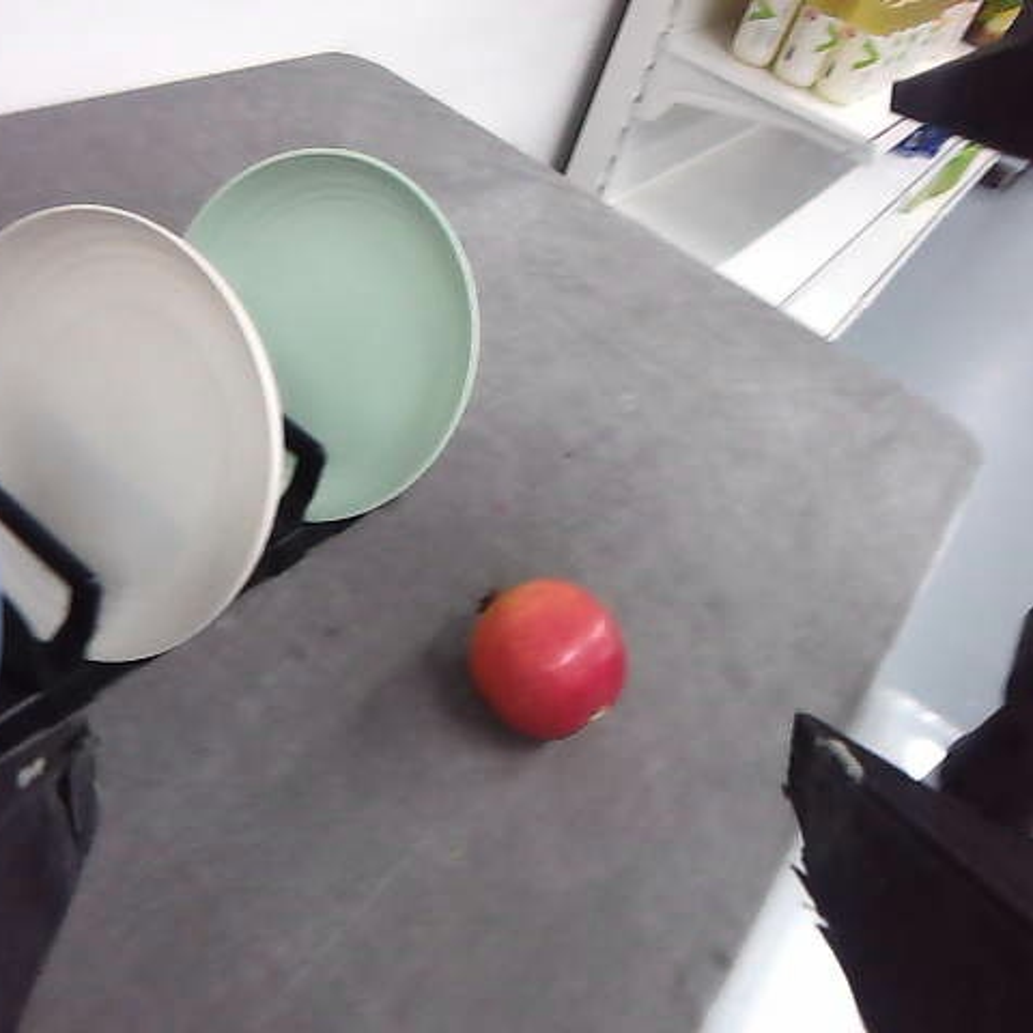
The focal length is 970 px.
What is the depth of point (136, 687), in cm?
48.4
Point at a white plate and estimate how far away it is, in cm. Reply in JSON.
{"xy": [102, 375], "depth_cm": 47.2}
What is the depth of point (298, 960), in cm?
41.1
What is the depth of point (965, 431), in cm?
89.4
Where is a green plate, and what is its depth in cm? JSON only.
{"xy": [345, 267], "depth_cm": 56.1}
